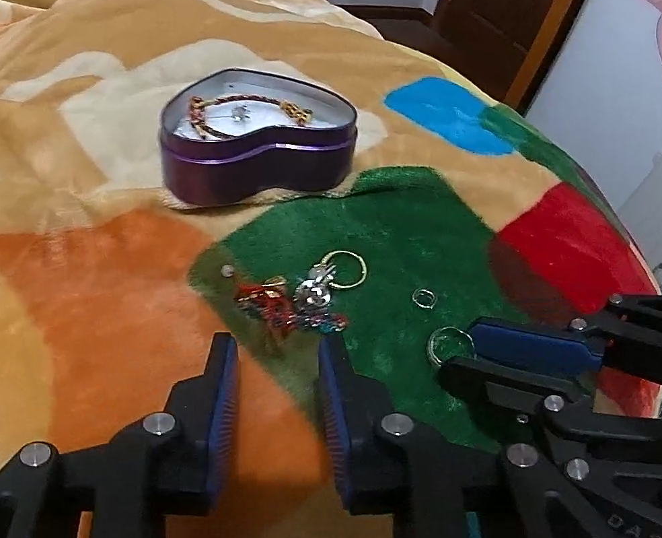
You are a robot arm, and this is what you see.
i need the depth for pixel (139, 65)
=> about 0.242 meters
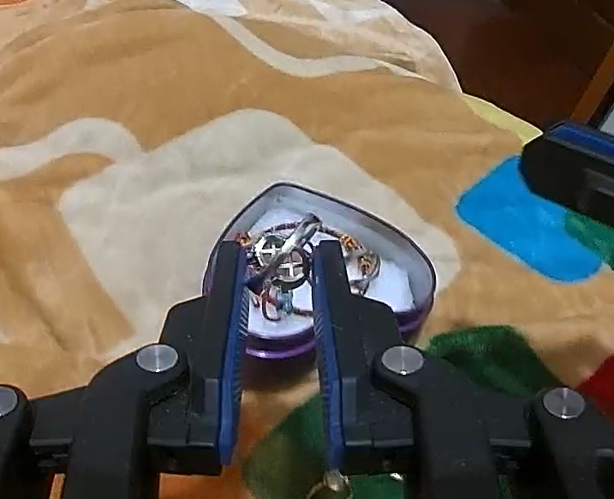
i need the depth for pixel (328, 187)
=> about 0.299 meters
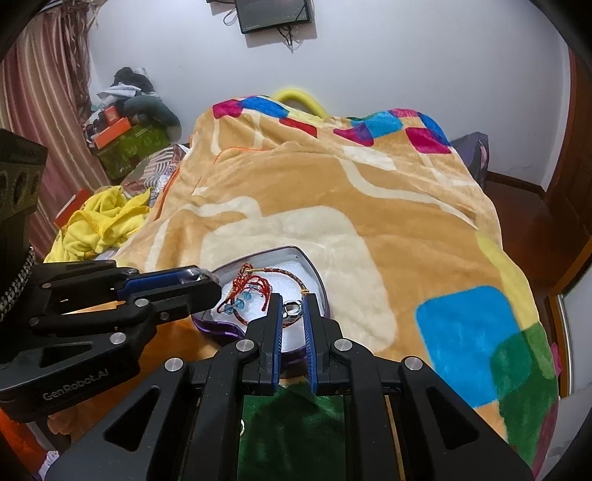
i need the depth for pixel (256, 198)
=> about 0.268 meters
